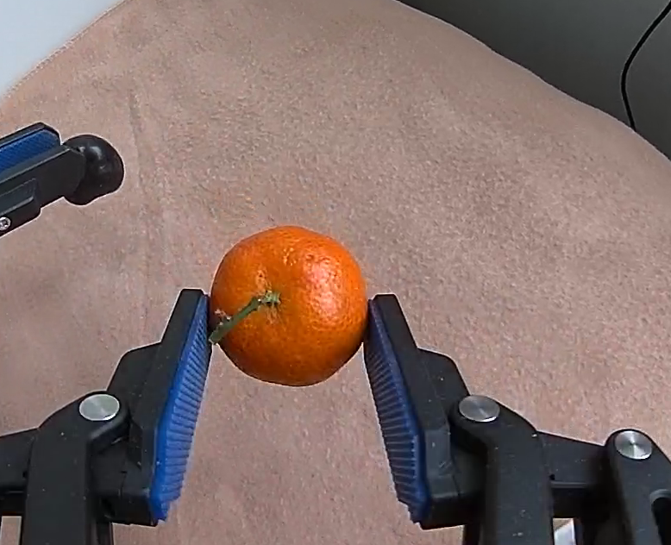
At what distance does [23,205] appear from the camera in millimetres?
152

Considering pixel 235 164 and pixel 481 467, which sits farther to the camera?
pixel 235 164

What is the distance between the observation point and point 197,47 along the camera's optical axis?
0.27 meters

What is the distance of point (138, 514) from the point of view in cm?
6.6

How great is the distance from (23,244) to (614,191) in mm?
280

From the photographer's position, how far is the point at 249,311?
10.2 centimetres

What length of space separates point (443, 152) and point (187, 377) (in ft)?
0.56

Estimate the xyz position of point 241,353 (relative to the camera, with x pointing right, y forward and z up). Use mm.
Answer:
(-19, 106, -17)

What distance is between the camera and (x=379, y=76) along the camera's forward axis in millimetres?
246

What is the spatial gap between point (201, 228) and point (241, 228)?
1.9 cm

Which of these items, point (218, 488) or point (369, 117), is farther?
point (369, 117)

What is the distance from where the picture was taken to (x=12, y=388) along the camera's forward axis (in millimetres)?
204

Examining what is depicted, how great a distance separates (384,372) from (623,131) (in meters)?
0.19

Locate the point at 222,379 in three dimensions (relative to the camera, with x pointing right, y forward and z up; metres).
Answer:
(-0.043, 0.202, -0.043)

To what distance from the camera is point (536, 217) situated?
20.9cm

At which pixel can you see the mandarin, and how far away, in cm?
(290, 306), 10.1 cm

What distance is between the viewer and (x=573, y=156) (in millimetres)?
217

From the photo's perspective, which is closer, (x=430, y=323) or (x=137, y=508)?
(x=137, y=508)
